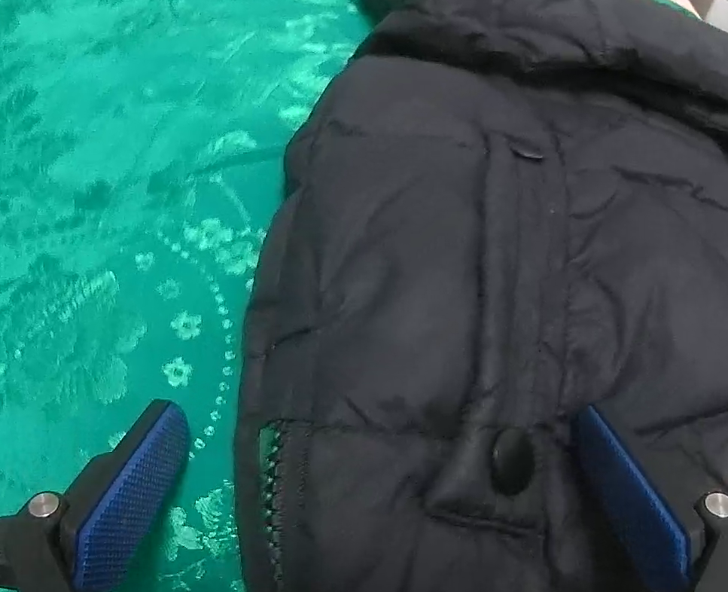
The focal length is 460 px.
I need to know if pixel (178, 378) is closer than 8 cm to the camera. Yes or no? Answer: no
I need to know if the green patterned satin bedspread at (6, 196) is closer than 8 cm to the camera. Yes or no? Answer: no
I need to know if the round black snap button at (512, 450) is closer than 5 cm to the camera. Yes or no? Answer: no
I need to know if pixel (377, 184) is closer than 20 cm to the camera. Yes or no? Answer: yes
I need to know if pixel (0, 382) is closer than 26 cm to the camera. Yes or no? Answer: yes
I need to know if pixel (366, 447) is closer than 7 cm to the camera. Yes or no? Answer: no
